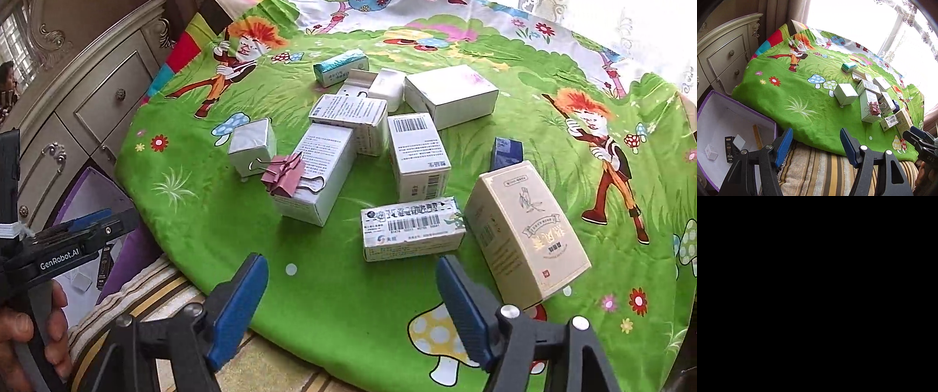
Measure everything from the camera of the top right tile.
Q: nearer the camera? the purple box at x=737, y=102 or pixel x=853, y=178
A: pixel x=853, y=178
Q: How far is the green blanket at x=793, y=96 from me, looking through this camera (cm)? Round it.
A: 21 centimetres
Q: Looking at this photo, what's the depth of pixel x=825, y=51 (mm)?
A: 405 millimetres
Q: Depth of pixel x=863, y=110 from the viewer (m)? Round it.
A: 0.22 metres
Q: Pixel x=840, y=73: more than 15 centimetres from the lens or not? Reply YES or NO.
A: YES
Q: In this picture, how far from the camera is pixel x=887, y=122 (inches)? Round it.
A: 8 inches
